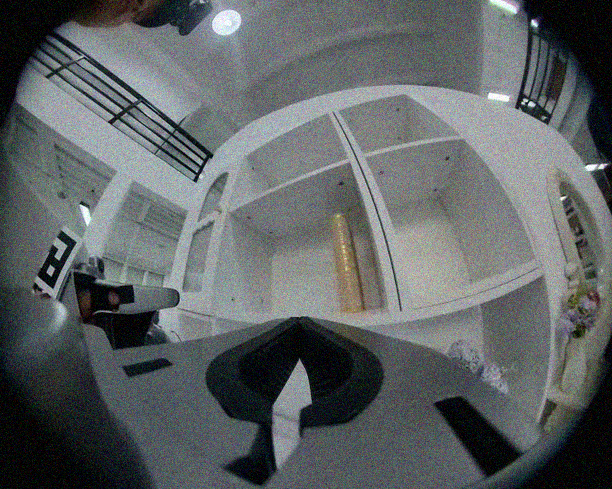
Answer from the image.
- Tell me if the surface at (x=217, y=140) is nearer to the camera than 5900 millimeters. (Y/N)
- Y
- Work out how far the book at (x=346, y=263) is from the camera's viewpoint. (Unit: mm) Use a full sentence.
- The distance between the lens and the book at (x=346, y=263) is 292 millimeters.
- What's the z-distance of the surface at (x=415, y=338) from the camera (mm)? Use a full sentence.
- The surface at (x=415, y=338) is at a depth of 291 millimeters.
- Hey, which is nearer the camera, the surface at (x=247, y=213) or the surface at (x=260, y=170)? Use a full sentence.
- Measured from the camera, the closer of the surface at (x=247, y=213) and the surface at (x=260, y=170) is the surface at (x=247, y=213).
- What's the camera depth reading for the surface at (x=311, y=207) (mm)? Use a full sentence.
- The estimated depth of the surface at (x=311, y=207) from the camera is 437 millimeters.
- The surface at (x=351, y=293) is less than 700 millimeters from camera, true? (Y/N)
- Y
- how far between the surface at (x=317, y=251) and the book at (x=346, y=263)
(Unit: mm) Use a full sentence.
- The estimated distance from the book at (x=346, y=263) to the surface at (x=317, y=251) is 232 millimeters.
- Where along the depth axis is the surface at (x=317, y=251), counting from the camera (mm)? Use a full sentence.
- The picture puts the surface at (x=317, y=251) at a depth of 520 millimeters.
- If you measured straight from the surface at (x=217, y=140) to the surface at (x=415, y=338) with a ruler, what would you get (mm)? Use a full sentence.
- Measured in 3D, the distance from the surface at (x=217, y=140) to the surface at (x=415, y=338) is 4253 millimeters.
